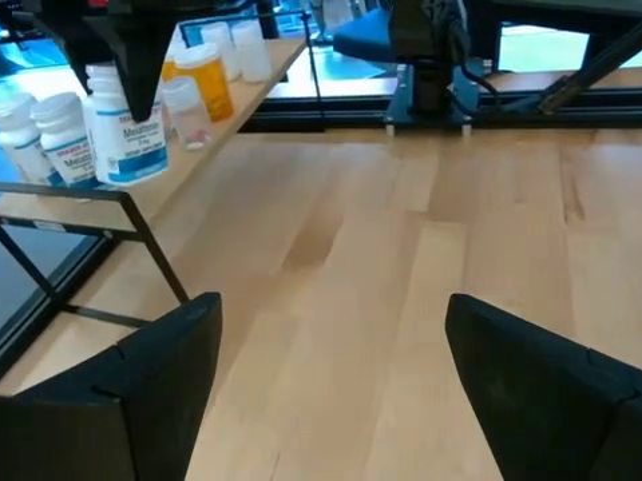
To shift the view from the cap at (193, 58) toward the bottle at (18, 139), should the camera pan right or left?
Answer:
left
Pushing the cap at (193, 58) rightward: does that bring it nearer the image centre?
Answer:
yes
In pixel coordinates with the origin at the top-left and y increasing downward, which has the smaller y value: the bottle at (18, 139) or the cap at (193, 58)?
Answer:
the cap
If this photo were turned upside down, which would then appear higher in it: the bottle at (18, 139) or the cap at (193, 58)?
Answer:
the bottle
